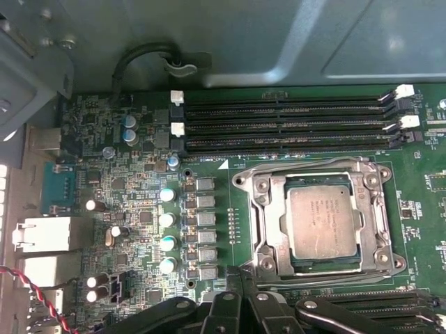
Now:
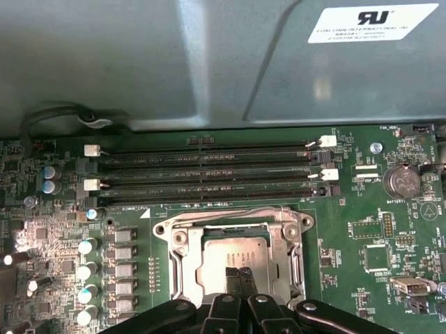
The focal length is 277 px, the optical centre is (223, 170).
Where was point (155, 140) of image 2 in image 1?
[231, 95]
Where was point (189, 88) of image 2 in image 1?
[294, 17]
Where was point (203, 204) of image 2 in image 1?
[280, 155]
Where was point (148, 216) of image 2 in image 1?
[226, 167]
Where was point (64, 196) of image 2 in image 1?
[141, 148]
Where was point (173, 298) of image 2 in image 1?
[256, 248]
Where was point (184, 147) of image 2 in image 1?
[261, 99]
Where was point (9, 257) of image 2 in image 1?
[91, 202]
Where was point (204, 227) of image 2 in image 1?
[286, 176]
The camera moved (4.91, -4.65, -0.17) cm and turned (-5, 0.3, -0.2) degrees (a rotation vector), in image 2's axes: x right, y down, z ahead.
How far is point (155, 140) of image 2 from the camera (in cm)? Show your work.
Match in image 1: (231, 95)
Lens distortion: small
Corrected for the turn = (231, 95) rotated by (5, -0.3, 0.2) degrees = (230, 68)
Shift in x = 230 - 155 = 75 px
Pixels from centre = 230 - 223 = 7 px
Depth = (focal length * move right - pixels from centre * move ahead) / shift = (277 * 4.91 - 7 * (-0.17)) / 75 = (1360.07 - (-1.19)) / 75 = 1361.26 / 75 = 18.2 cm
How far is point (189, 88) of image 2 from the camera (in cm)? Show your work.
Match in image 1: (294, 17)
Lens distortion: small
Corrected for the turn = (294, 17) rotated by (5, -0.3, 0.2) degrees = (297, -16)
Shift in x = 297 - 189 = 108 px
Pixels from centre = 297 - 223 = 74 px
Depth = (focal length * move right - pixels from centre * move ahead) / shift = (277 * 4.91 - 74 * (-0.17)) / 108 = (1360.07 - (-12.58)) / 108 = 1372.65 / 108 = 12.7 cm
